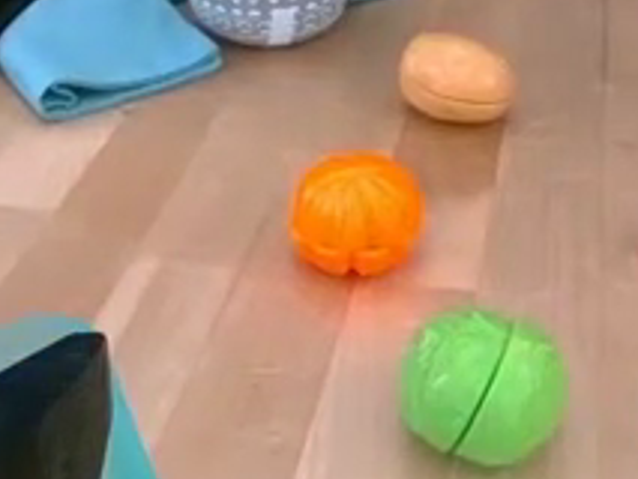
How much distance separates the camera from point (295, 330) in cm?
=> About 36.2 centimeters
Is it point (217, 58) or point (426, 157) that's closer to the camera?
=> Point (426, 157)
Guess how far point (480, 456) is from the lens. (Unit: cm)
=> About 29.5 centimeters
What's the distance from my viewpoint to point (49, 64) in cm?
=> About 49.9 centimeters
